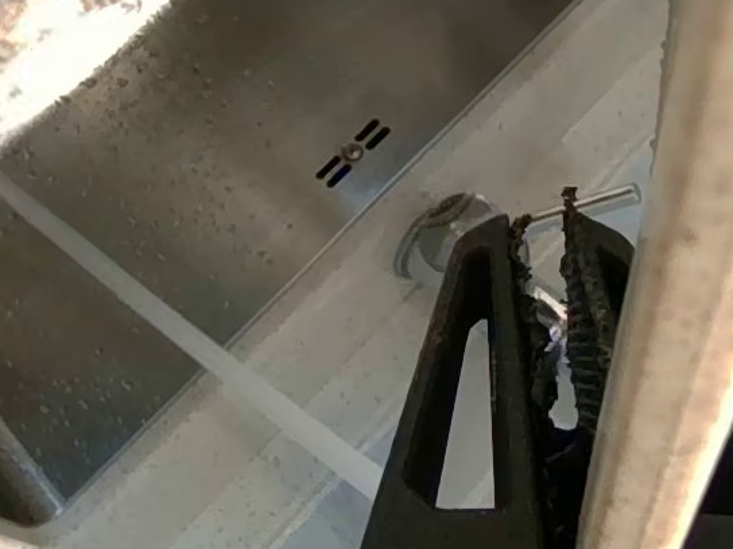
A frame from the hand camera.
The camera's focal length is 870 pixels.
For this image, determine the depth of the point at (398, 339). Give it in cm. ~54.2 cm
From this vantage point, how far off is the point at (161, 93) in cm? ~53.7 cm
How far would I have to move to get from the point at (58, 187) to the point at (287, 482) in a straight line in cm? ~21.8 cm
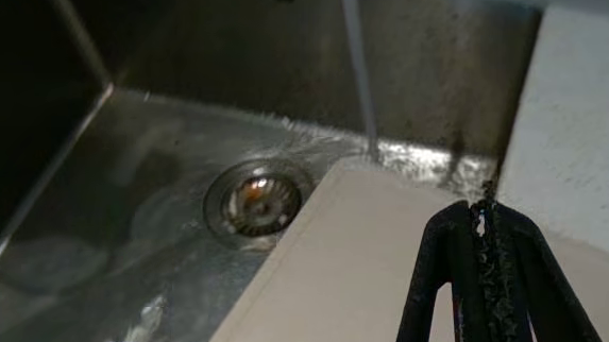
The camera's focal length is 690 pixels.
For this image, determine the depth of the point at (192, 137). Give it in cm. ~78.9 cm
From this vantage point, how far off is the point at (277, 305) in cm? ~39.5 cm
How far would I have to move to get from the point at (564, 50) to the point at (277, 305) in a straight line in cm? ~30.7 cm
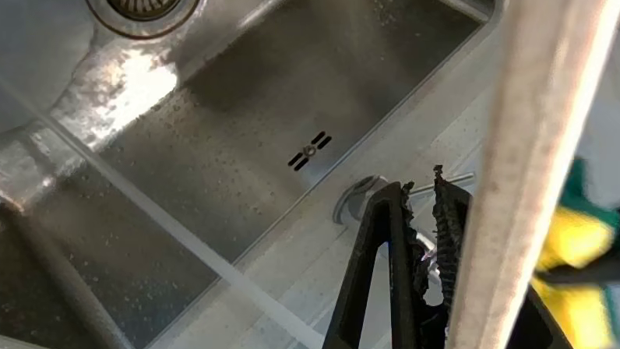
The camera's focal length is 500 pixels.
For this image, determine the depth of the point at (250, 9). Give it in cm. ~56.8 cm
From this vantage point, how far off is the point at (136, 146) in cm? ~53.5 cm
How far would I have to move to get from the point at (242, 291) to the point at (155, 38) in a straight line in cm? ~25.3 cm
